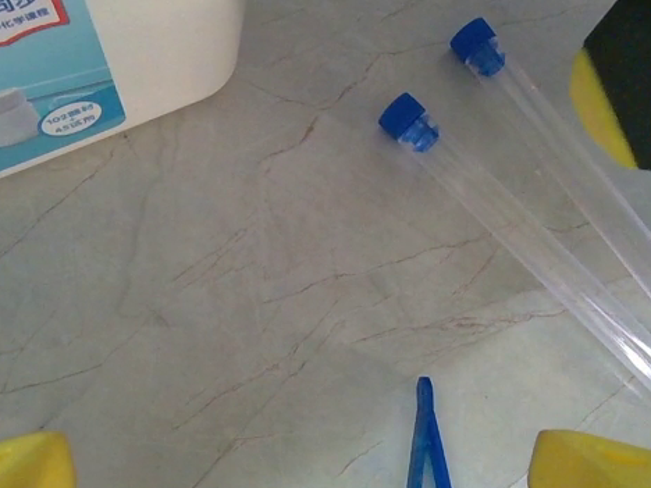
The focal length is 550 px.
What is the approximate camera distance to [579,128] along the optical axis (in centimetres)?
22.8

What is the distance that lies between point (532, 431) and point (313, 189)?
11.4 centimetres

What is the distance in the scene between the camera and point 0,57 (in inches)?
4.78

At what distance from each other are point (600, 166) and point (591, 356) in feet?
0.252

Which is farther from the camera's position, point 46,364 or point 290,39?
point 290,39

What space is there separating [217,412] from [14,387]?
2.55 inches

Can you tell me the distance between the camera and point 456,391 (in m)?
0.190

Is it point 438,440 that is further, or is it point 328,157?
point 328,157

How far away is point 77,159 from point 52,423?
0.295ft

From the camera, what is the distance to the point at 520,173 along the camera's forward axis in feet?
0.713

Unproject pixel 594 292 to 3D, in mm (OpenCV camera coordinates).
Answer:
(101, 18, 209)

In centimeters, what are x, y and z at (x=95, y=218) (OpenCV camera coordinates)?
(-8.0, -0.9, 18.5)

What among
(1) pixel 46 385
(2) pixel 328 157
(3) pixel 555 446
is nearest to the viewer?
(3) pixel 555 446

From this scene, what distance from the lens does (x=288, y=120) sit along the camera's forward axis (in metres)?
0.207

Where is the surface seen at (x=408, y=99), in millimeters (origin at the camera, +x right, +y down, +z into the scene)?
(30, -53, 203)

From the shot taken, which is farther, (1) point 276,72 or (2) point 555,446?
(1) point 276,72

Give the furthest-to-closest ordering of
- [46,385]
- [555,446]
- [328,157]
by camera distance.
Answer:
[328,157], [46,385], [555,446]

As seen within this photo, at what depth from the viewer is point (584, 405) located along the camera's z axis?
0.196 metres

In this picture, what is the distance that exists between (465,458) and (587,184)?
0.117 m

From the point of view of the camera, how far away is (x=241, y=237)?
0.192 m

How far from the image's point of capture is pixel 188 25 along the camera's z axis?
5.84 inches

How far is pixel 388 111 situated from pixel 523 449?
0.128m

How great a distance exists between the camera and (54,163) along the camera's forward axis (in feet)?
0.616
